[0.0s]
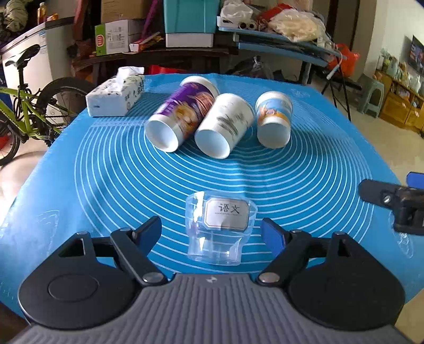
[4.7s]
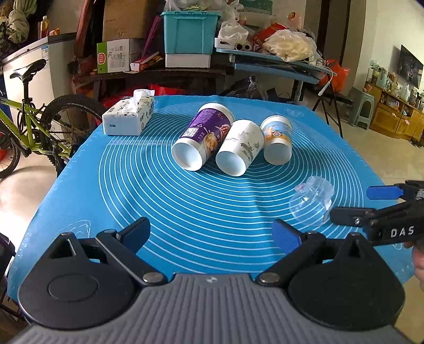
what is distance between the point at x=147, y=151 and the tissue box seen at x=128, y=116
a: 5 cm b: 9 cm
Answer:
b: 9 cm
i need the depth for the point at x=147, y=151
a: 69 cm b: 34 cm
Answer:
b: 34 cm
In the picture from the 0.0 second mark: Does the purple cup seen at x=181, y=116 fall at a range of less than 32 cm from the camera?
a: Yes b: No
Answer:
a: Yes
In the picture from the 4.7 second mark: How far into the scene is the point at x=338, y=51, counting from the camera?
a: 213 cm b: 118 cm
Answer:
a: 213 cm
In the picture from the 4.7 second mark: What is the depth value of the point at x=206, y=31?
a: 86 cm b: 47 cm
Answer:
a: 86 cm
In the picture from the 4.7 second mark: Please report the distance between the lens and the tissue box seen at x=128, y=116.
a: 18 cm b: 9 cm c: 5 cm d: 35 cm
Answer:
d: 35 cm
